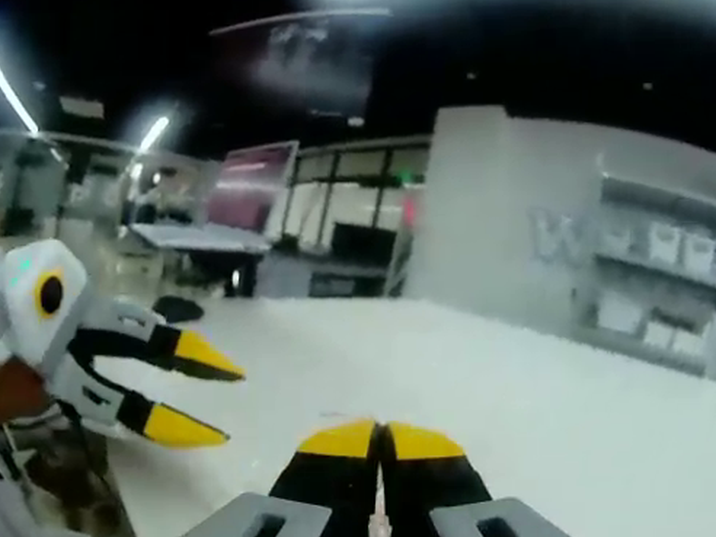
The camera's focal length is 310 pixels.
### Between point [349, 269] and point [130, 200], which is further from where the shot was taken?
Point [130, 200], it's more distant.

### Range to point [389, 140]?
4.00 metres from the camera.

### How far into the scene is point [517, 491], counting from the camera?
Depth: 0.18 metres.

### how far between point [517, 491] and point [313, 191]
Roughly 4.89 metres.

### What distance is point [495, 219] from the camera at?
It's 2.62 metres away.

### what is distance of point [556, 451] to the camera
Approximately 0.24 metres.

